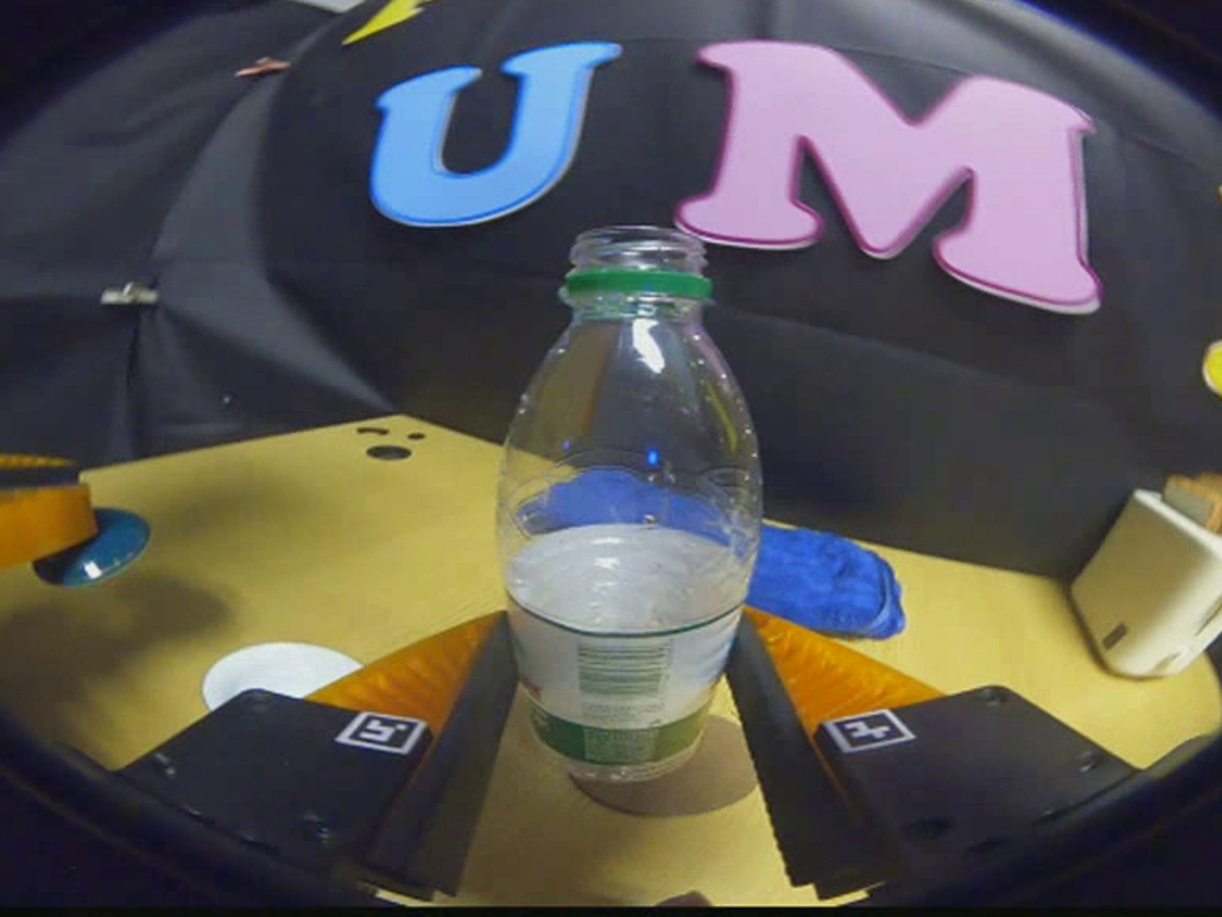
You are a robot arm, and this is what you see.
Is the bottle's width under 0.02 m? nope
closer one? the bottle / the blue towel at pixel 827,587 The bottle is in front.
Estimate the true distance between the bottle at pixel 629,465 and the blue towel at pixel 827,587. 0.317 m or so.
